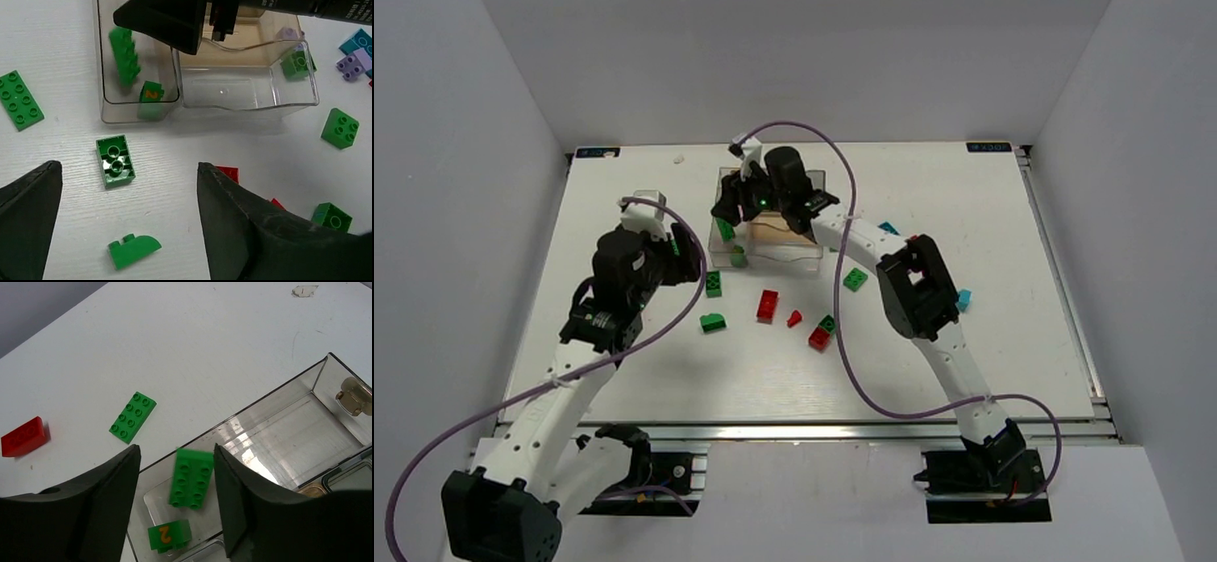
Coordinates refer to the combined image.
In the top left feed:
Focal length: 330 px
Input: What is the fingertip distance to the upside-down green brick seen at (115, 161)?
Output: ~7.7 inches.
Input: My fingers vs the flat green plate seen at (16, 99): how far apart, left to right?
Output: 5.1 inches to the left.
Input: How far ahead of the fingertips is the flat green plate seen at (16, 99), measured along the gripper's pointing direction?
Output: ~6.8 inches.
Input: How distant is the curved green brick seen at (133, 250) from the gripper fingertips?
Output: ~7.3 inches.
